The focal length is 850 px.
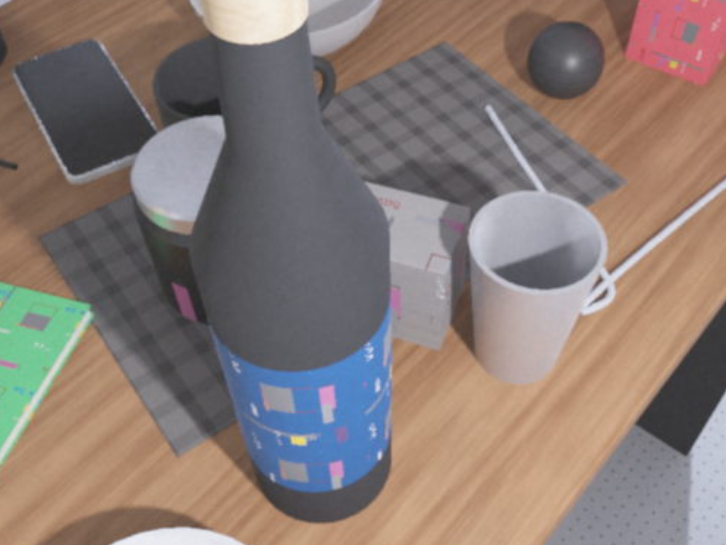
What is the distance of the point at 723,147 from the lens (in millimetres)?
609

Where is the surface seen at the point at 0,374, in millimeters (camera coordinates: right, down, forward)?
(-211, 59, 493)

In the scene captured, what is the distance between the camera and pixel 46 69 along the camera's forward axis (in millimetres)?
674

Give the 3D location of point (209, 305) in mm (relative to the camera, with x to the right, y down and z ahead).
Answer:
(-58, 12, 317)

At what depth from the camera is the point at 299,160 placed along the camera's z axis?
272 millimetres

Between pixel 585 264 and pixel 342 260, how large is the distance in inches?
7.79

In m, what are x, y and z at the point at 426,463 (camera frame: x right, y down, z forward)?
(0.035, 0.105, 0.462)

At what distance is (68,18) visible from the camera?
0.731 m

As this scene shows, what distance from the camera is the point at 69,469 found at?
1.529 ft

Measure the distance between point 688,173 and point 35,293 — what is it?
1.460ft

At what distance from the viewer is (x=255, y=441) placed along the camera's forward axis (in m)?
0.390

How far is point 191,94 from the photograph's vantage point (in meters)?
0.601

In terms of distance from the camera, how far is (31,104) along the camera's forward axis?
648mm

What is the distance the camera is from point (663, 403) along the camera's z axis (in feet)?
4.422
